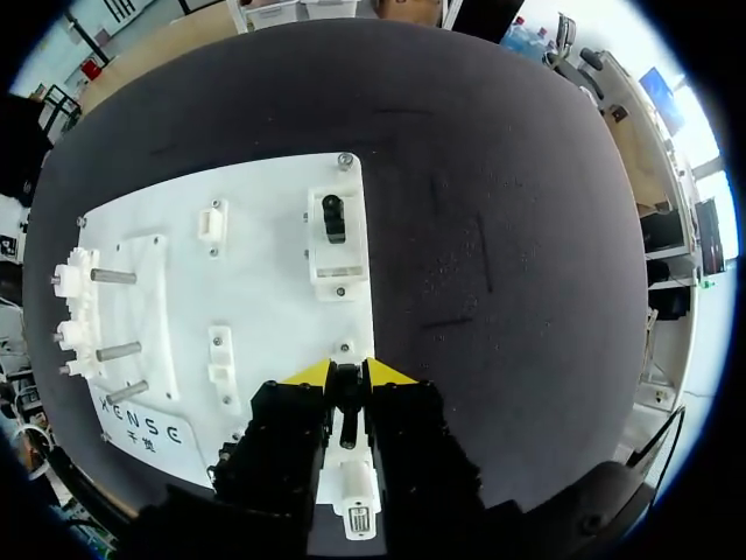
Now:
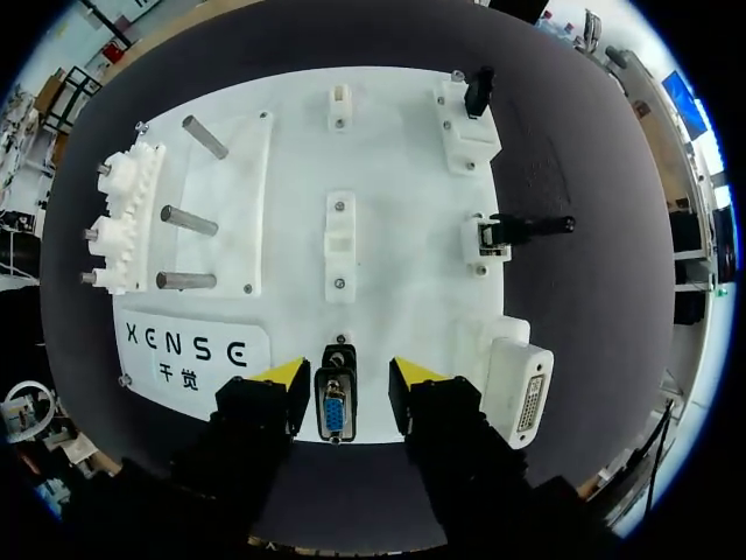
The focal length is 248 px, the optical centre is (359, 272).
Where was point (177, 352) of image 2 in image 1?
[137, 426]
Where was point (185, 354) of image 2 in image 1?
[142, 427]
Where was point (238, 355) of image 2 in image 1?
[174, 435]
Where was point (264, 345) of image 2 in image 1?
[189, 432]
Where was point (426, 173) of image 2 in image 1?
[292, 304]
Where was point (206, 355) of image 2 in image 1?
[155, 431]
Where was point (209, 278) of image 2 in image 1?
[143, 384]
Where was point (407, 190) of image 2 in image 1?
[273, 324]
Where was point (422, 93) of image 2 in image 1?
[300, 196]
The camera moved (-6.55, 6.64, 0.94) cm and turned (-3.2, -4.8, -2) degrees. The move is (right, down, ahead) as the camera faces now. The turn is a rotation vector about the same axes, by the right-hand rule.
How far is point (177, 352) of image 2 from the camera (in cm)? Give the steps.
In image 1: (137, 426)
Lens distortion: too large to triangulate
Estimated depth ≈ 12.7 cm
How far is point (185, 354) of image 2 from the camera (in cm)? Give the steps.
In image 1: (142, 427)
Lens distortion: too large to triangulate
Estimated depth ≈ 12.7 cm
